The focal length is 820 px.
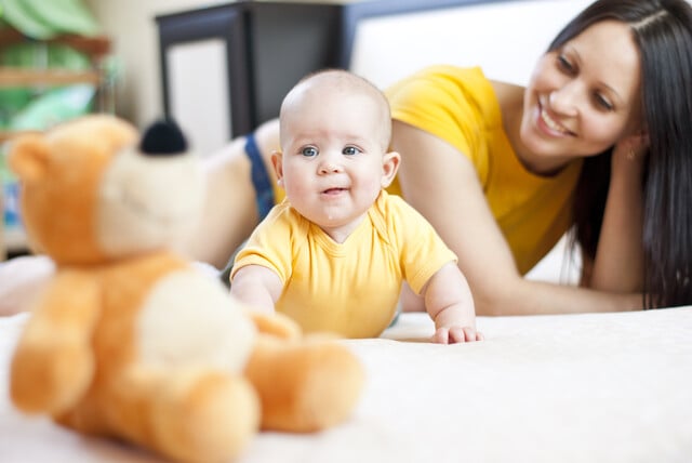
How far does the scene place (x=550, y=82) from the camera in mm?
1412

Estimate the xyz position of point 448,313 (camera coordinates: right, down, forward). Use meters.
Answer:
(0.14, 0.11, 1.10)

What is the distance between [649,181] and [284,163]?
739 millimetres

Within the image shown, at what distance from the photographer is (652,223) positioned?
147 cm

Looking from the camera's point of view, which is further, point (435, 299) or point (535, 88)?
point (535, 88)

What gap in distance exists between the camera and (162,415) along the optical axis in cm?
56

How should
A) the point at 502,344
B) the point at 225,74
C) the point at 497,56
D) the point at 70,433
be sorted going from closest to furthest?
1. the point at 70,433
2. the point at 502,344
3. the point at 497,56
4. the point at 225,74

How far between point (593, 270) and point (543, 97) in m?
0.41

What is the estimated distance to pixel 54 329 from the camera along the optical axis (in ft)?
1.85

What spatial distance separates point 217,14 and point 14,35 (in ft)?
5.37

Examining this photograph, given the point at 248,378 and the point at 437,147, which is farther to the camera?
the point at 437,147

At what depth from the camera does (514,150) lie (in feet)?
5.18

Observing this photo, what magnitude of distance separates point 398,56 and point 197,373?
1.95 metres

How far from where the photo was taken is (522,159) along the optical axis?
1592mm

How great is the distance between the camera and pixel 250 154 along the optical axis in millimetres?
1717

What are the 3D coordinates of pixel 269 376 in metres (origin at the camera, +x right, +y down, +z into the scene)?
(-0.06, 0.11, 0.64)

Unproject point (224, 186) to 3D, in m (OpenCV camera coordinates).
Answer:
(-0.25, -0.09, 1.71)

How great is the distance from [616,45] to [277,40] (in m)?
1.68

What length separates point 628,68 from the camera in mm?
1355

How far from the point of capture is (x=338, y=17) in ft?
9.71

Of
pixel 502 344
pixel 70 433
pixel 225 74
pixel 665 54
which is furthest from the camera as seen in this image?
pixel 225 74

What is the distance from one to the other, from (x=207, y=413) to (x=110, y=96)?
3795 mm
